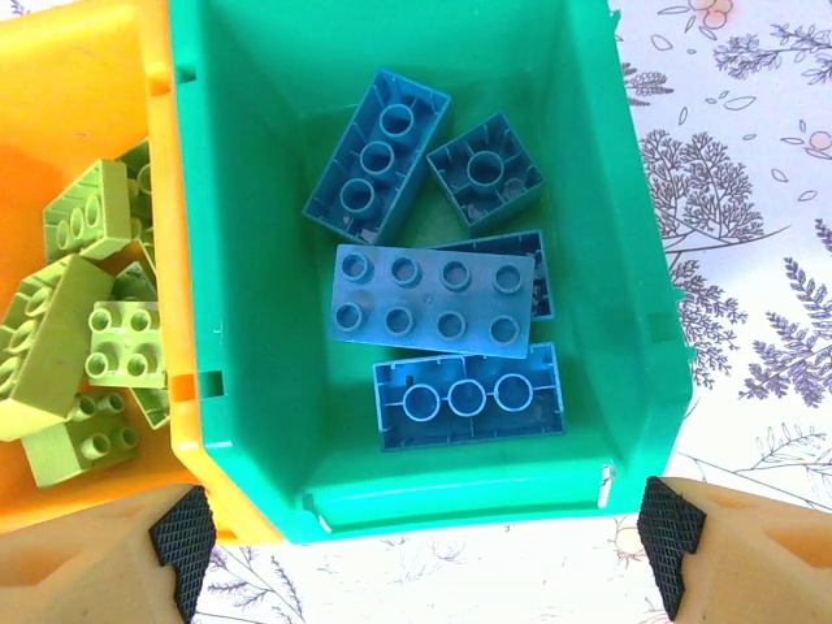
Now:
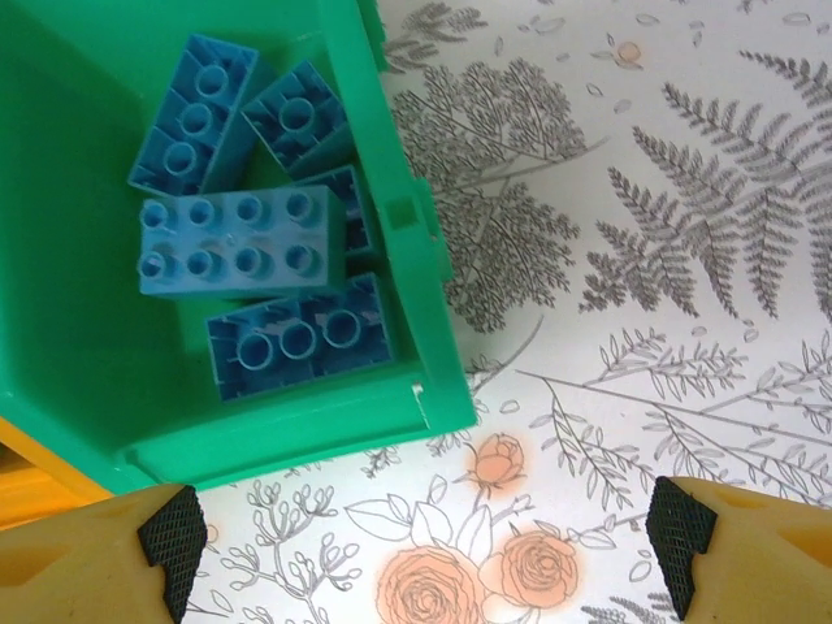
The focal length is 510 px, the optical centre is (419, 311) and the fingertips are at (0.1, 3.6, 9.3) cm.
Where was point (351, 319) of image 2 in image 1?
[524, 384]
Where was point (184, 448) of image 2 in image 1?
[357, 498]
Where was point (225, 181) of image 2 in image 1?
[398, 222]
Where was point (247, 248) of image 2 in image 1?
[451, 313]
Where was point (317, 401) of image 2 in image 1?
[503, 471]
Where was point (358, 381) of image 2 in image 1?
[543, 455]
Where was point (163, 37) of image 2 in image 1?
[341, 65]
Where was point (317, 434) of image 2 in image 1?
[489, 500]
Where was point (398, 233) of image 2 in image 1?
[659, 346]
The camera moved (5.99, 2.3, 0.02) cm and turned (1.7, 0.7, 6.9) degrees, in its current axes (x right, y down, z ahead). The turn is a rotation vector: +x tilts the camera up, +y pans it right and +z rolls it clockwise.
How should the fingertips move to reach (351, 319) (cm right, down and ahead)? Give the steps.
Same point in image 1: (524, 384)
Lens distortion: small
With the camera's turn undone = (524, 384) rotated by (-1.7, -0.7, -6.9) degrees = (527, 386)
Shift in x = 527 - 351 = 176 px
Pixels from centre = 527 - 419 = 108 px
Depth = (focal length * move right - pixels from centre * move ahead) / shift = (510 * 5.99 - 108 * 0.02) / 176 = (3054.9 - 2.16) / 176 = 3052.74 / 176 = 17.3 cm
Right of the camera = (x - centre x) * depth / focal length = (351 - 419) * 17.3 / 510 = -2.3 cm
Down from the camera = (y - centre y) * depth / focal length = (319 - 311) * 17.3 / 510 = 0.3 cm
Offset = (right, down, depth) - fingertips = (-2.3, 0.3, 17.3) - (0.1, 3.6, 9.3) = (-2.4, -3.3, 8.0) cm
Between the fingers? no
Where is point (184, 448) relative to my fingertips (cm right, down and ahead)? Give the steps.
Same point in image 1: (357, 498)
Lens distortion: small
With the camera's turn undone = (357, 498) rotated by (-1.7, -0.7, -6.9) degrees = (374, 522)
Shift in x = 374 - 184 = 190 px
Pixels from centre = 374 - 419 = -45 px
Depth = (focal length * move right - pixels from centre * move ahead) / shift = (510 * 5.99 - (-45) * 0.02) / 190 = (3054.9 - (-0.9)) / 190 = 3055.8 / 190 = 16.1 cm
Right of the camera = (x - centre x) * depth / focal length = (184 - 419) * 16.1 / 510 = -7.4 cm
Down from the camera = (y - centre y) * depth / focal length = (448 - 311) * 16.1 / 510 = 4.3 cm
Offset = (right, down, depth) - fingertips = (-7.4, 4.3, 16.1) - (0.1, 3.6, 9.3) = (-7.5, 0.7, 6.8) cm
Between the fingers? no
